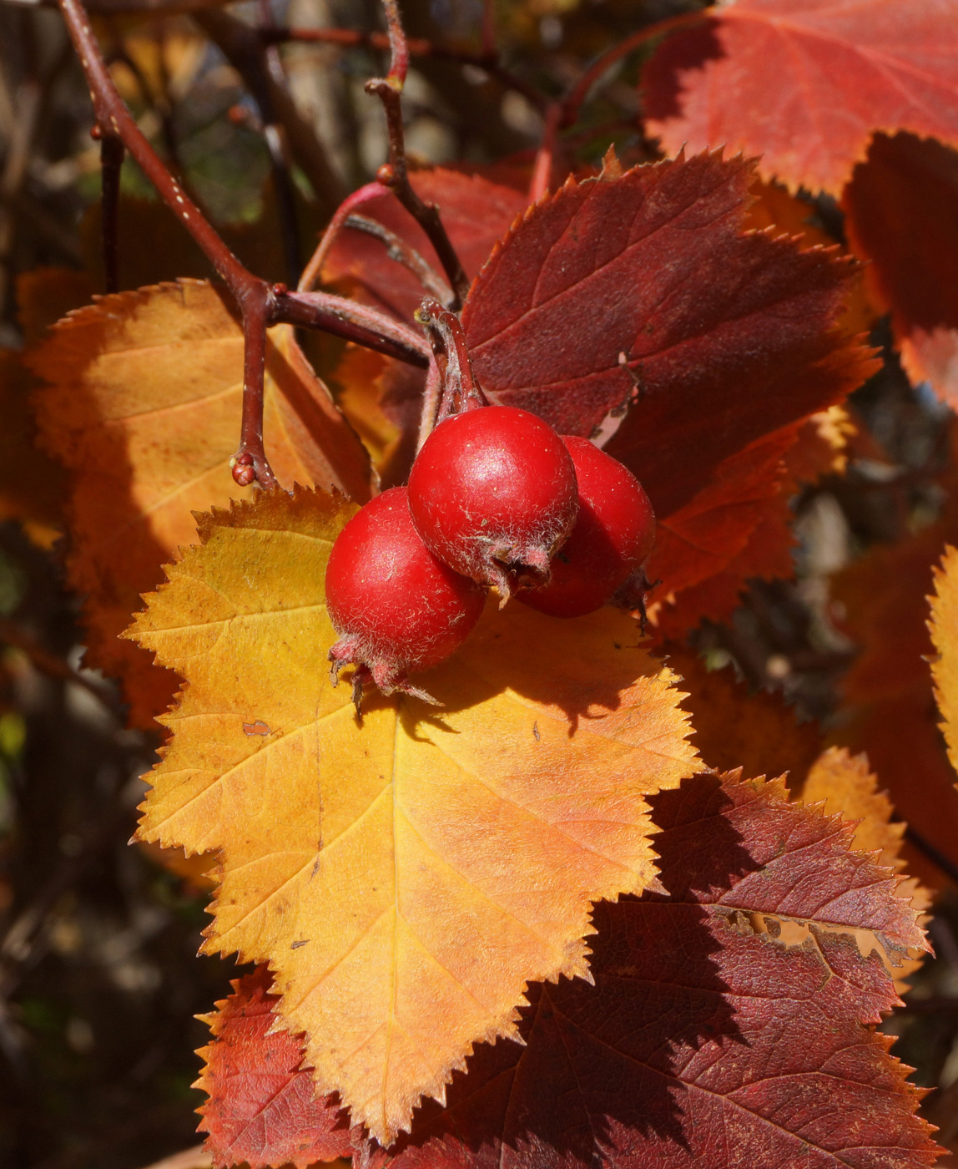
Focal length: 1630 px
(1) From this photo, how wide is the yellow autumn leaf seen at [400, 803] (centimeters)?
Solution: A gripper closing on the yellow autumn leaf seen at [400, 803] needs an opening of about 5.2 centimeters.
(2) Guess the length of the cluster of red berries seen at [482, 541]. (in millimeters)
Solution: The overall length of the cluster of red berries seen at [482, 541] works out to 30 millimeters.
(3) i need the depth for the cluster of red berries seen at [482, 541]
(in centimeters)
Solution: The distance from the camera to the cluster of red berries seen at [482, 541] is 13.9 centimeters.
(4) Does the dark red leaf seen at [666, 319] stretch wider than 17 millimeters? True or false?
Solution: true
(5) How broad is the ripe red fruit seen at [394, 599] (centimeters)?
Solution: A gripper closing on the ripe red fruit seen at [394, 599] needs an opening of about 1.4 centimeters.
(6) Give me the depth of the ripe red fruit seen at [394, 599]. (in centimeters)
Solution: The ripe red fruit seen at [394, 599] has a depth from the camera of 14.3 centimeters.
